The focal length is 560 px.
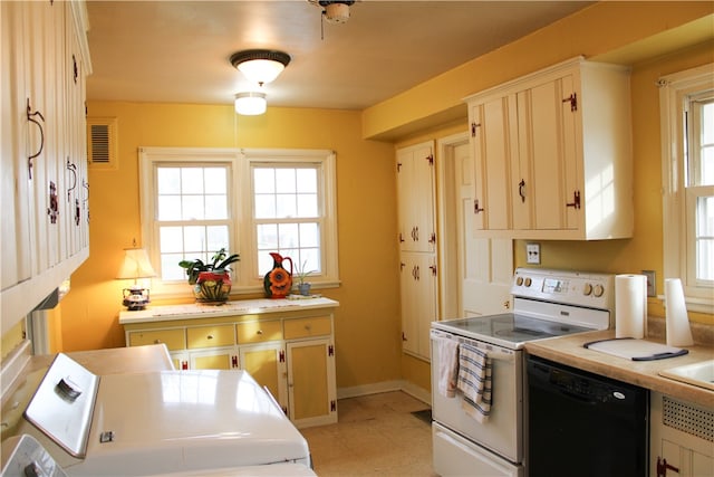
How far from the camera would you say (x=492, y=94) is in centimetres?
317

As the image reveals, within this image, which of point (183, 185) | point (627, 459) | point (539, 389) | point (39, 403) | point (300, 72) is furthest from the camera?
point (183, 185)

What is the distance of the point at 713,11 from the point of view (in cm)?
209

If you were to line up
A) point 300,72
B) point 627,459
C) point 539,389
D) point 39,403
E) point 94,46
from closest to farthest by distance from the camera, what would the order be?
point 39,403 → point 627,459 → point 539,389 → point 94,46 → point 300,72

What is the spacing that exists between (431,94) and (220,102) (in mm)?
1663

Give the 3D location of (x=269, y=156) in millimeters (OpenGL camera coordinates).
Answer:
(-725, 674, -4617)

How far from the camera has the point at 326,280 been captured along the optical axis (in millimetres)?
4801

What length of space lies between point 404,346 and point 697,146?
3.01 metres

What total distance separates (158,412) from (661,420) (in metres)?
1.74

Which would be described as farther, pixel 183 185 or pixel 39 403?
pixel 183 185

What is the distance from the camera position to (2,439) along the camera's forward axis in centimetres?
122

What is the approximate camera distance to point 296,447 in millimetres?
1531

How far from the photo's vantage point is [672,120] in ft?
8.43

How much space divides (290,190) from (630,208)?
9.13 ft

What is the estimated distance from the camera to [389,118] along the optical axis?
14.5 ft

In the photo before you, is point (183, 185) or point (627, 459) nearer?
point (627, 459)

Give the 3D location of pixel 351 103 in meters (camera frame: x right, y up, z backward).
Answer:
(-0.04, 1.11, -4.57)

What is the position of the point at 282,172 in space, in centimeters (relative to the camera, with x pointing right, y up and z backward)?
(-63, 56, -473)

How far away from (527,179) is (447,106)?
3.13 feet

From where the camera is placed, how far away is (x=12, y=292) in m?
0.71

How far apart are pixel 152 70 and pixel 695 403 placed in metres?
3.27

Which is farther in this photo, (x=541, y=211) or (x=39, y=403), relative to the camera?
(x=541, y=211)

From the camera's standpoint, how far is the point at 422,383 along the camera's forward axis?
4695mm
